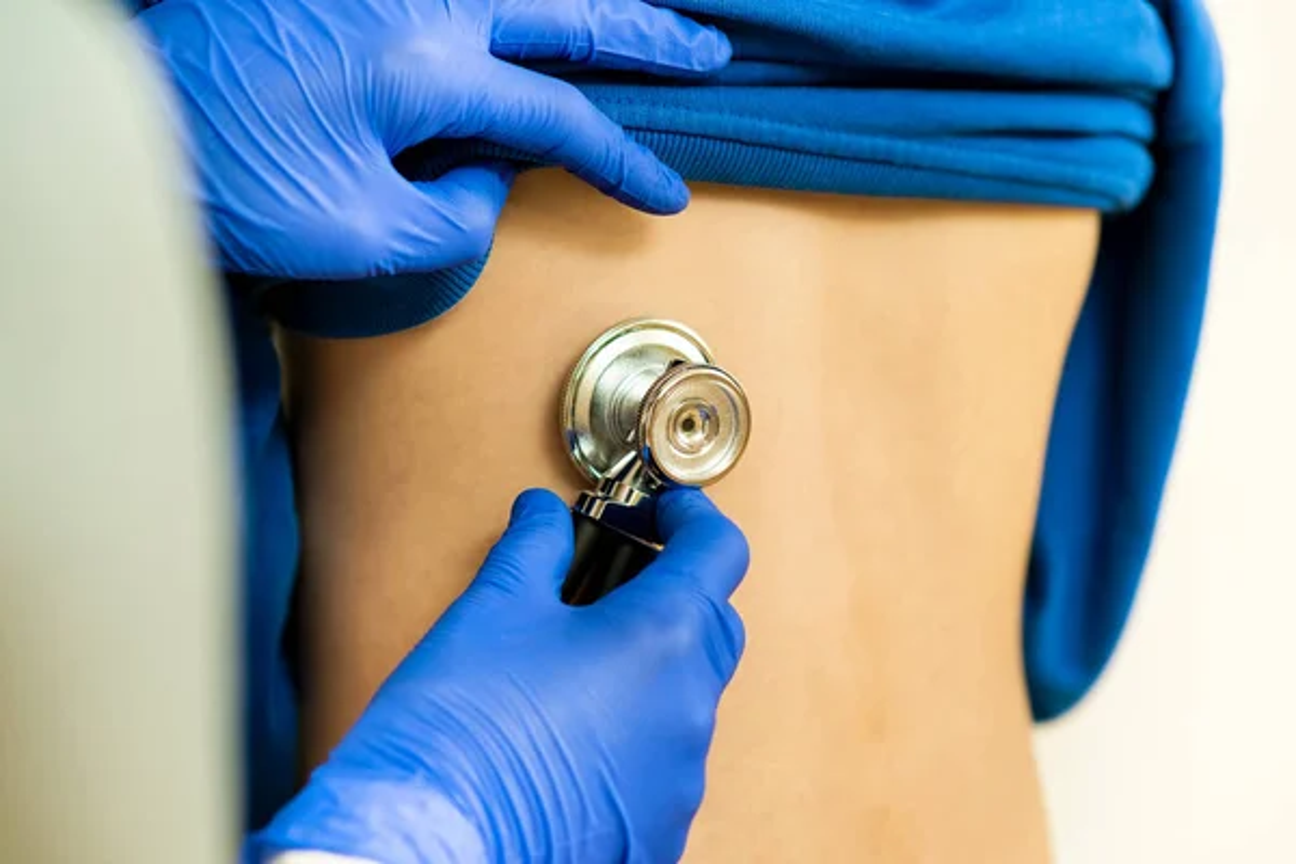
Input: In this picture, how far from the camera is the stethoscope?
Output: It's 39.7 cm away.
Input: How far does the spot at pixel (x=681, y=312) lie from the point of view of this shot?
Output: That's 42.0 cm.
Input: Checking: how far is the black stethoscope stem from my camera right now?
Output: That's 41.8 cm.
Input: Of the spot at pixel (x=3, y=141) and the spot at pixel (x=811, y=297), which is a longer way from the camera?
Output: The spot at pixel (x=811, y=297).
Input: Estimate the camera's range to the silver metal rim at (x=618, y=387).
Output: I'd estimate 40.3 cm.
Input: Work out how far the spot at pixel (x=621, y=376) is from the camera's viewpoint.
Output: Roughly 40.6 cm.
